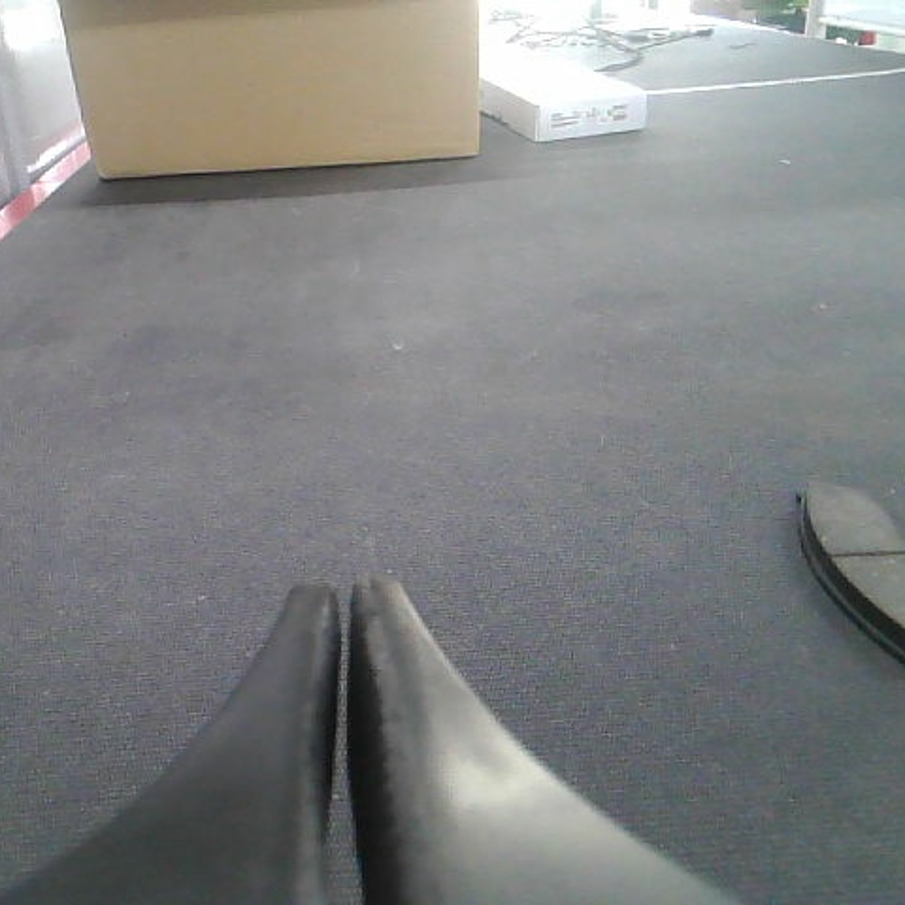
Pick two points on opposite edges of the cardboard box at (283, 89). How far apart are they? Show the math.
True size ~ 45.8 cm
Edge pixels: (78, 89), (477, 89)
Size in pixels = 477 - 78 = 399 px
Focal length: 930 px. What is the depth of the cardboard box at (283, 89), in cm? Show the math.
Depth = focal length * true size / size in pixels = 930 * 45.8 / 399 = 106.8 cm
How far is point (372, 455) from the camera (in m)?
0.482
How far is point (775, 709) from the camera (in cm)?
31.5
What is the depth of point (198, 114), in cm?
108.3
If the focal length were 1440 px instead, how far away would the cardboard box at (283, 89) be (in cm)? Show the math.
Depth = focal length * true size / size in pixels = 1440 * 45.8 / 399 = 165.3 cm
